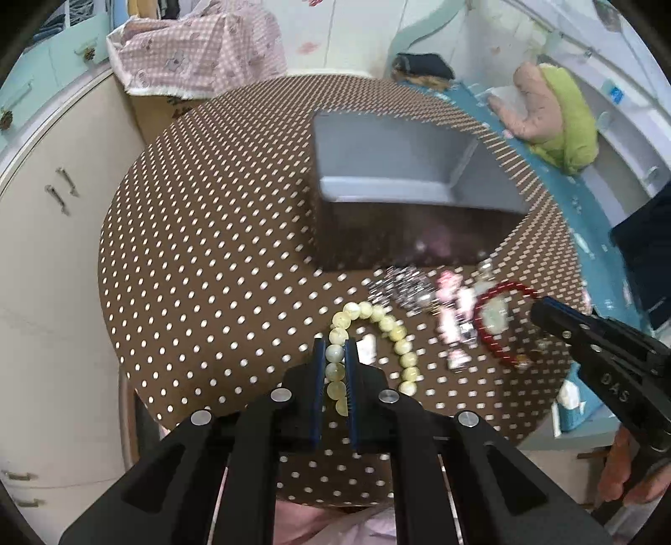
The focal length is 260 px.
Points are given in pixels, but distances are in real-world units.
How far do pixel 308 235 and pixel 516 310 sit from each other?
0.18 metres

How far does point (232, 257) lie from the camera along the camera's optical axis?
175mm

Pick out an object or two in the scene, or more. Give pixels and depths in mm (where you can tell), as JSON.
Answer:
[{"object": "yellow bead bracelet", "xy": [377, 335]}, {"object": "polka-dot tablecloth", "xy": [209, 251], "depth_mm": 177}]

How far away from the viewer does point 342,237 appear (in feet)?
0.48

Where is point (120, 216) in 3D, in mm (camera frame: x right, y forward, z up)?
(-209, 181, 62)

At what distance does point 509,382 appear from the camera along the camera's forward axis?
15.2 centimetres

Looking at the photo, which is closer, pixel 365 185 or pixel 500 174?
pixel 500 174

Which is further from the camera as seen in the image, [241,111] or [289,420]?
[241,111]

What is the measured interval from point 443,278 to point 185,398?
7.60 inches

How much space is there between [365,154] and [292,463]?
0.749 ft

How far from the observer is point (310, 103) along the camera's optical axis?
0.969 ft

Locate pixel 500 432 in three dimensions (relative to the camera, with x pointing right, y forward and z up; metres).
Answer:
(0.117, 0.134, -0.108)

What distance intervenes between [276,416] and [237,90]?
449 millimetres

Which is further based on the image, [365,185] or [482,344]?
[365,185]

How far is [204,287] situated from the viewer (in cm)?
16.5

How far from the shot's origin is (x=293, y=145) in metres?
0.24

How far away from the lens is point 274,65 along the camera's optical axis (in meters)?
0.95

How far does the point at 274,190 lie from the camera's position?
0.686 ft
